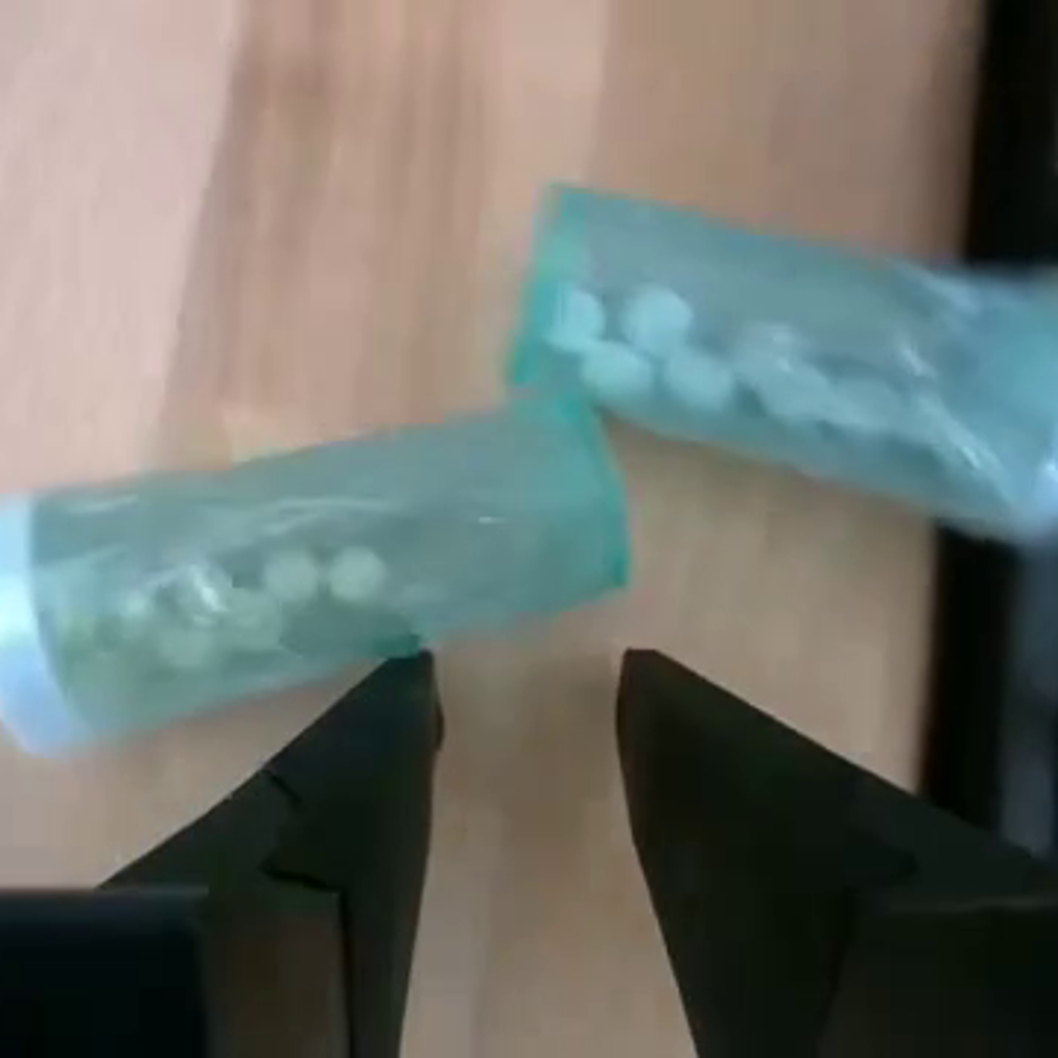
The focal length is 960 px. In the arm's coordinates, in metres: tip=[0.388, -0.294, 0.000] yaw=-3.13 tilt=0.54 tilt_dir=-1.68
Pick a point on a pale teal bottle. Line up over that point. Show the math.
Pale teal bottle: pixel (938, 386)
Going straight down, the gripper lands at: (517, 704)
Error right in the image ~ 0.039 m
Error up in the image ~ 0.031 m
Image right, in the arm's axes = (cos(yaw), sin(yaw)) = (cos(-3.13), sin(-3.13)) = (-1.000, -0.012)
Image up, in the arm's axes = (-sin(yaw), cos(yaw)) = (0.012, -1.000)
Move = error right * image right + error up * image up = 0.039 * (-1.000, -0.012) + 0.031 * (0.012, -1.000) = (-0.039, -0.031) m
New position = tip + move = (0.388, -0.294) + (-0.039, -0.031) = (0.349, -0.325) m
Length of the move = sqrt((-0.039)**2 + (-0.031)**2) = 0.050 m
Lined up already (within 0.02 m)? 0.050 >= 0.02, so no
